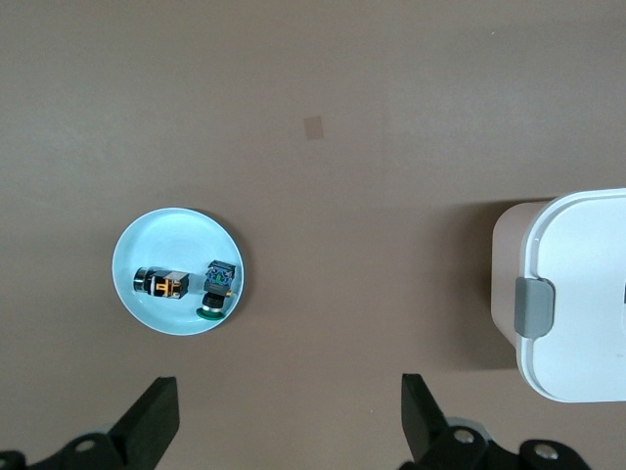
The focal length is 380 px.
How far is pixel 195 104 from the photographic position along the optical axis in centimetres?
51.0

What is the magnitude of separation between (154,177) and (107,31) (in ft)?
0.643

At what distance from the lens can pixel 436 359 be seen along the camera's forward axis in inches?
22.58

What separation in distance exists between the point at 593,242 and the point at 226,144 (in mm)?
448

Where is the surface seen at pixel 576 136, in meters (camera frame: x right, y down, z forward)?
(0.358, -0.141, 0.516)

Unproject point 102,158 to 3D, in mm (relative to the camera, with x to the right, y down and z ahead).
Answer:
(-297, -113, 523)

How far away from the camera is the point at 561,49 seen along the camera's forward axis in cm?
49.7

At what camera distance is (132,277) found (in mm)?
546

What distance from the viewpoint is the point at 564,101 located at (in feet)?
1.667

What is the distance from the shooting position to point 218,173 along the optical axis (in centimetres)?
52.6

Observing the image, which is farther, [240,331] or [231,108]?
[240,331]

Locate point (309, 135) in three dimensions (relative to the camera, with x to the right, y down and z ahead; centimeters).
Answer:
(-0.9, -14.1, 51.7)

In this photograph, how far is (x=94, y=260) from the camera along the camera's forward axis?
0.548m

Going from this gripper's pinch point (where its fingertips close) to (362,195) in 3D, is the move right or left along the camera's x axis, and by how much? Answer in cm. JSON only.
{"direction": "right", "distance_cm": 7.5}

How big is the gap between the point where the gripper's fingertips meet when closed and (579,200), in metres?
0.362

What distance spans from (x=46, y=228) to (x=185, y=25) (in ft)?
1.130

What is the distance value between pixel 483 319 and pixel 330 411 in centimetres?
27.4

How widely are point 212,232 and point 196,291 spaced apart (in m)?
0.091

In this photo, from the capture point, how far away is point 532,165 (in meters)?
0.523

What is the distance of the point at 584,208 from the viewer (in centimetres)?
37.7

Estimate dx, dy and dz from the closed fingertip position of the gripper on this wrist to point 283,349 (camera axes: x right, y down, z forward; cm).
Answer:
(-3.9, 10.3, 40.7)

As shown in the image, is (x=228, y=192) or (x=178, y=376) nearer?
(x=228, y=192)

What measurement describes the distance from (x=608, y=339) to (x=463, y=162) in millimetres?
269

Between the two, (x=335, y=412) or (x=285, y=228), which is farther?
(x=335, y=412)

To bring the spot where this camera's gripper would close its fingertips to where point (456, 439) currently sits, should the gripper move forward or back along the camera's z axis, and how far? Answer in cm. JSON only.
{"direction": "back", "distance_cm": 6.1}
